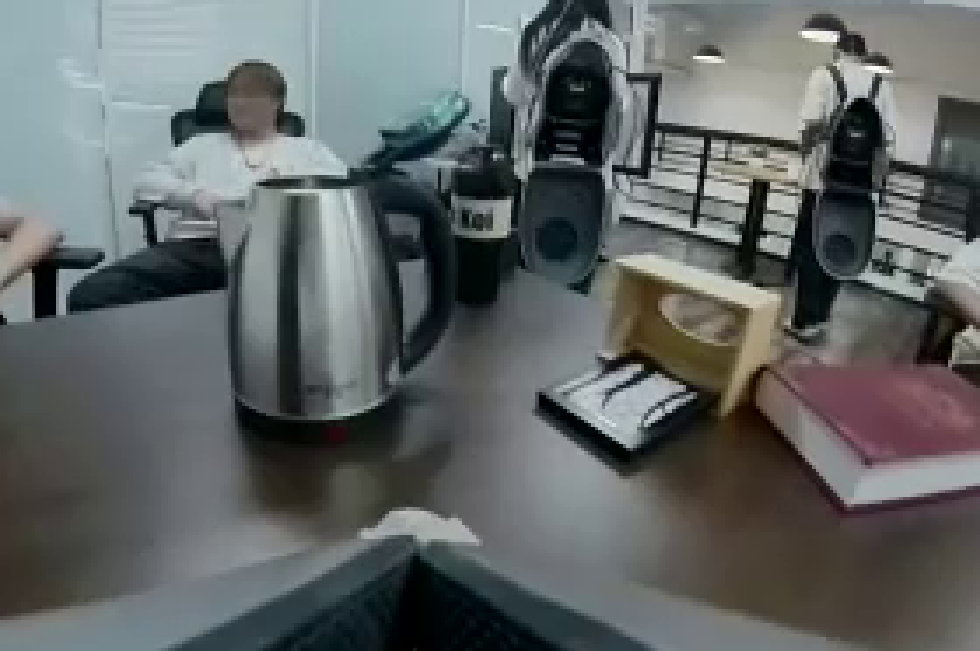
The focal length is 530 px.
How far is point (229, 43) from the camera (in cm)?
252.2
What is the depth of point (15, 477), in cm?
33.9
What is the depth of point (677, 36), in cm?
477.7
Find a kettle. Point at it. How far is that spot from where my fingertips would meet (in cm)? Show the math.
Where the fingertips would meet: at (391, 537), depth: about 10.7 cm
Kettle: at (320, 348), depth: about 40.3 cm
Forward = object depth - fingertip depth = 40.3 - 10.7 = 29.6 cm
Right of the fingertips: about -7.3 cm
Down from the fingertips: about -0.7 cm
Total distance = sqrt(forward^2 + right^2 + down^2) = sqrt(29.6^2 + (-7.3)^2 + (-0.7)^2) = 30.5 cm
